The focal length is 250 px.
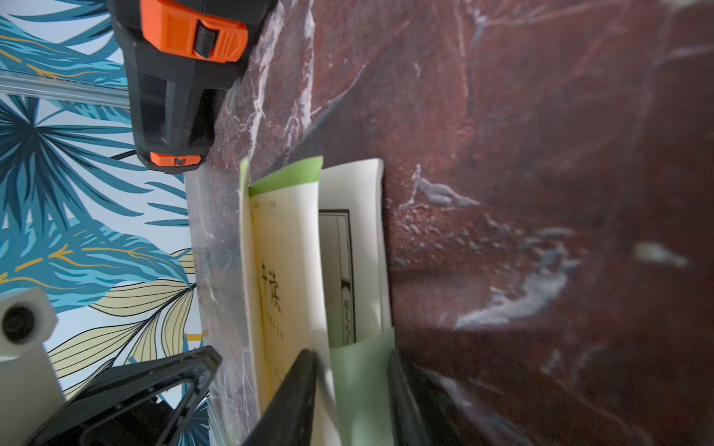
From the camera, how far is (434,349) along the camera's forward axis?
8.4 centimetres

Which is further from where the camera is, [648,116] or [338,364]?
[338,364]

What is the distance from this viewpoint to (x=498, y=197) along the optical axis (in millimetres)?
65

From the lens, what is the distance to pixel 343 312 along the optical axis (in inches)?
4.13

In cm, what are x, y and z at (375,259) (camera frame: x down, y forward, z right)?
(1.5, 9.8, 0.9)

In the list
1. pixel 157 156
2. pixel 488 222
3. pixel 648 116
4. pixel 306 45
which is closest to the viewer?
pixel 648 116

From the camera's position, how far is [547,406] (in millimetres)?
60

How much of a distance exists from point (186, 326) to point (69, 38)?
2.004 feet

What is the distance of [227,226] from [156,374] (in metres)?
0.169

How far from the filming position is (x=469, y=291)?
73 millimetres

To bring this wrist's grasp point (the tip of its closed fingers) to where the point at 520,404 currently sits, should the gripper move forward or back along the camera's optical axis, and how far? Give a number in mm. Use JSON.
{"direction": "back", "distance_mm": 30}

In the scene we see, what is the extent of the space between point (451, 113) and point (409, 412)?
0.079 m

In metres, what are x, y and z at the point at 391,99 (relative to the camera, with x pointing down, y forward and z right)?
(-0.040, 0.090, 0.014)

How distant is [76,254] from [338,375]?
0.755m

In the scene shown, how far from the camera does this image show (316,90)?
0.127m

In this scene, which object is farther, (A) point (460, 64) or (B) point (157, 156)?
(B) point (157, 156)

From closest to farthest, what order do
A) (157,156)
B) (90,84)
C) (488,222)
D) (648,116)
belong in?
(648,116) < (488,222) < (157,156) < (90,84)

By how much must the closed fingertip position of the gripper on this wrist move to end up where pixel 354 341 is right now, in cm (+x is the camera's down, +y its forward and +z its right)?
(-0.4, 0.7, 0.1)

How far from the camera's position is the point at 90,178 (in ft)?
1.903

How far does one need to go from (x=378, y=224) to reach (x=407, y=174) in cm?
2.1

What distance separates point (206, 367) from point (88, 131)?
735mm

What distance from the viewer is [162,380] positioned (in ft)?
0.513

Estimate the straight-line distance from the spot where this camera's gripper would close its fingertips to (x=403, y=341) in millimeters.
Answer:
20

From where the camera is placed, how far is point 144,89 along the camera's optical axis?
25.7cm

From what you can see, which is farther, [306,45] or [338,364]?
[306,45]

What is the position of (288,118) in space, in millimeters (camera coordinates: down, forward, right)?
(-58, 154, -39)

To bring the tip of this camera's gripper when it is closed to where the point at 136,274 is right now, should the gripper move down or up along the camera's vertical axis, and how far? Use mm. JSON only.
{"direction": "down", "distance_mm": 73}
